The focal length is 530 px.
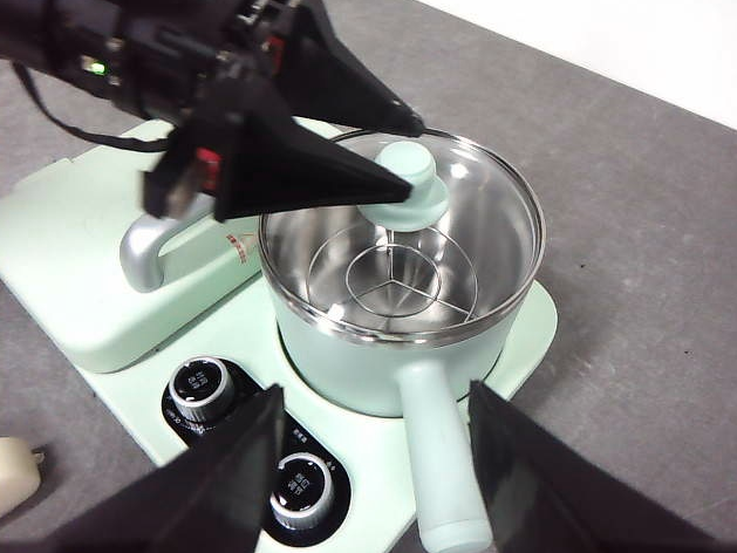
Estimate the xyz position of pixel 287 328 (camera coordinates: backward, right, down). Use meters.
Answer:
(-0.291, -0.045, 0.029)

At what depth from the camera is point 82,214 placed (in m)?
0.365

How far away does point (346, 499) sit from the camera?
0.920 ft

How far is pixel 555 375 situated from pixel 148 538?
365 mm

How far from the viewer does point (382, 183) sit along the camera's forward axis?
9.01 inches

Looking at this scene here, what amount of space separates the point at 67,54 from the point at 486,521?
0.247 meters

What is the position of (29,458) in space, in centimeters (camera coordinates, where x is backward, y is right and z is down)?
(-33.3, -21.1, 11.4)

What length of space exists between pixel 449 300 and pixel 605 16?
47.3 centimetres

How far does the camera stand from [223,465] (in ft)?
0.279

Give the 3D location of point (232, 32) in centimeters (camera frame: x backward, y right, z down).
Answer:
(-19.6, -5.0, -9.0)

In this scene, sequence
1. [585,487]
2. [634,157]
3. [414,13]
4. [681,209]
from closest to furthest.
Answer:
[585,487] → [681,209] → [634,157] → [414,13]

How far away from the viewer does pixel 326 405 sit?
315mm

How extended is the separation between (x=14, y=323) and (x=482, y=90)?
1.713 feet

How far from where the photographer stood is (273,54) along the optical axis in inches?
8.89

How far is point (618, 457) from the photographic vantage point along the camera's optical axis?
352mm

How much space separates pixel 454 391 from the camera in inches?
11.34

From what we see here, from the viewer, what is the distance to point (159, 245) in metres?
0.312

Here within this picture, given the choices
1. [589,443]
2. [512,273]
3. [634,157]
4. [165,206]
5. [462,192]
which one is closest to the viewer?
[165,206]

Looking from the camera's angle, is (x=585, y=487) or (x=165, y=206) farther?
(x=165, y=206)

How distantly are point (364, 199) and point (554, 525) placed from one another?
173mm

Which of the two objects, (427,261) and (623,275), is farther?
(623,275)

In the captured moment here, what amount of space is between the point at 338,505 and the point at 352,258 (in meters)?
0.148
